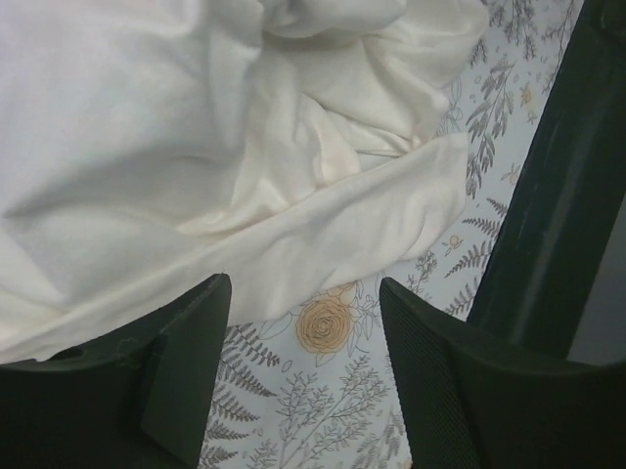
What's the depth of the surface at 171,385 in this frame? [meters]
I'd estimate 0.090 meters.
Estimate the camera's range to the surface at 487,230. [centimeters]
Estimated at 29.5 centimeters.
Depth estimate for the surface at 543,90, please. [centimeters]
The surface at 543,90 sits about 29.9 centimeters away.
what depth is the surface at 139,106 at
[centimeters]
I'd say 12.8 centimeters.
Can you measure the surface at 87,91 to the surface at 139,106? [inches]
Somewhere around 0.6 inches.
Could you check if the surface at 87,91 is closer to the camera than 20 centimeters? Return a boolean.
True
